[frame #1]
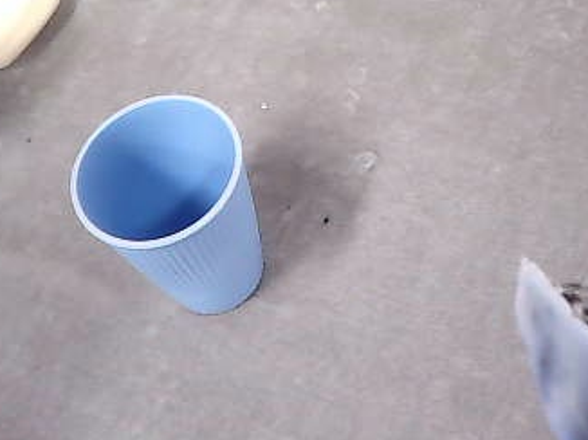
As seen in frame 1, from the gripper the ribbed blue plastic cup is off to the left.
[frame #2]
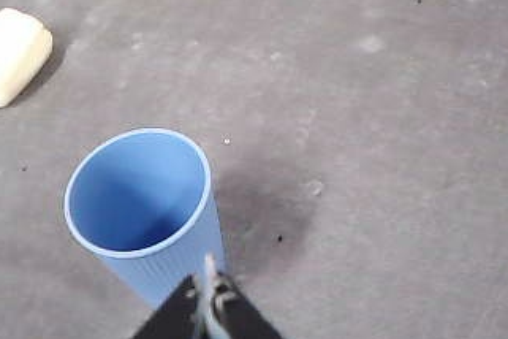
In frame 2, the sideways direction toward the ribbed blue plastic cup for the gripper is left.
